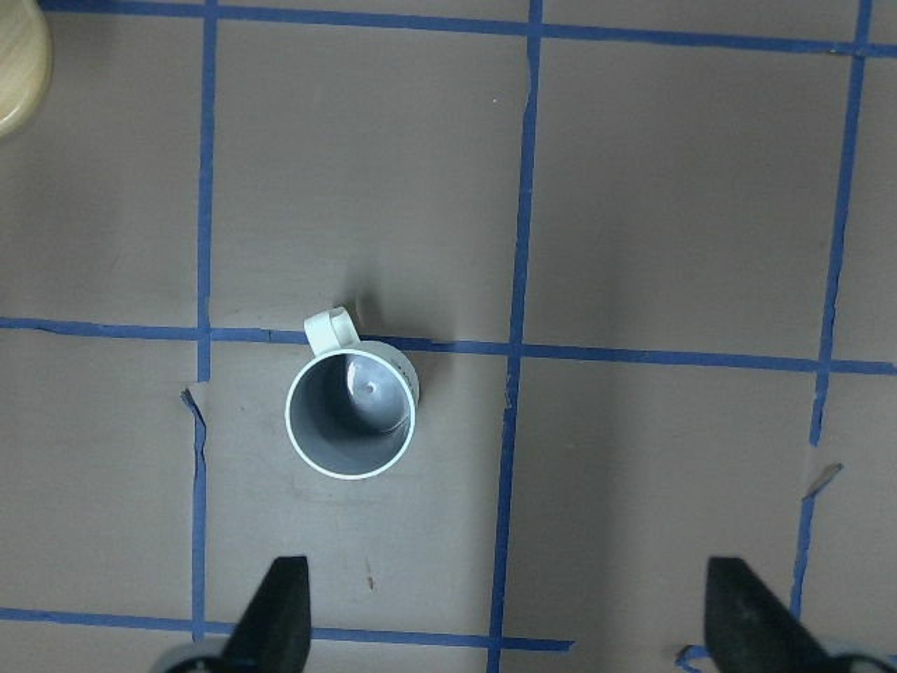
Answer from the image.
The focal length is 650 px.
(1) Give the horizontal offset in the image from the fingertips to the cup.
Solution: Left by 94 mm
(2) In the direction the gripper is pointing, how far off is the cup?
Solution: 343 mm
